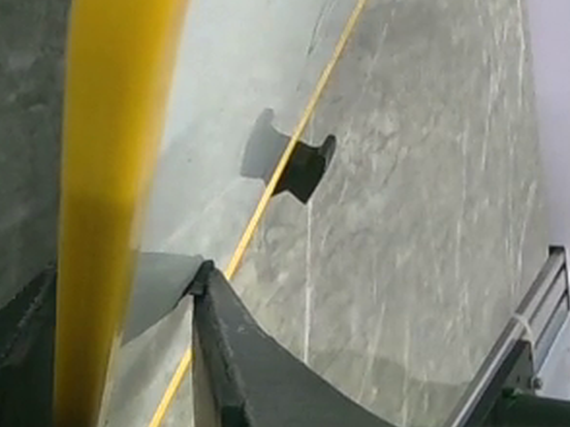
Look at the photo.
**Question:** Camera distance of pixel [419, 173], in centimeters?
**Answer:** The camera is 49.1 cm from pixel [419, 173].

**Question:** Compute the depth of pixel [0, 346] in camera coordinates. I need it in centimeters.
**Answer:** 9.6 cm, roughly.

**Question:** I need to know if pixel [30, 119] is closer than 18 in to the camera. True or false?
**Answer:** true

